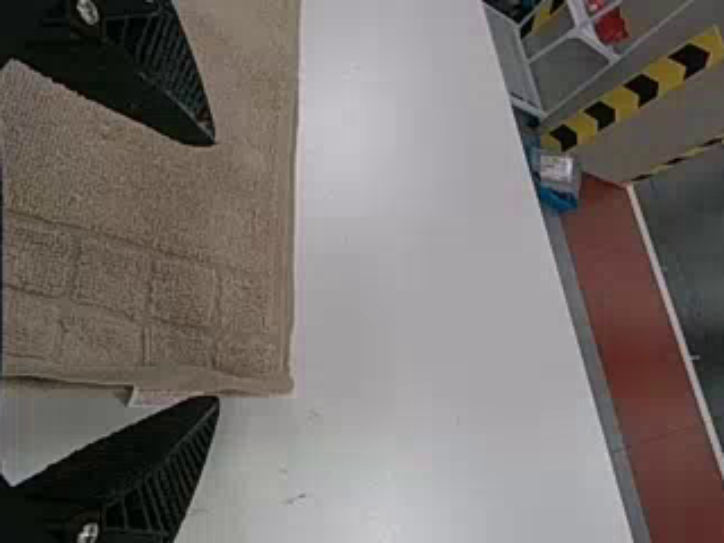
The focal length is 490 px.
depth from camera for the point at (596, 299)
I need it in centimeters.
The point at (596, 299) appears at a camera distance of 209.2 cm.
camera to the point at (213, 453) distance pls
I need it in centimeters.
The point at (213, 453) lies at roughly 21.4 cm from the camera.
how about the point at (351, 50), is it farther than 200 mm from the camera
Yes
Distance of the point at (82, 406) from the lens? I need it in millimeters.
The depth of the point at (82, 406) is 195 mm.
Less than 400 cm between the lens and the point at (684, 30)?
Yes
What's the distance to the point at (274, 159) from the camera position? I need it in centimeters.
The distance from the camera to the point at (274, 159) is 28.0 cm.
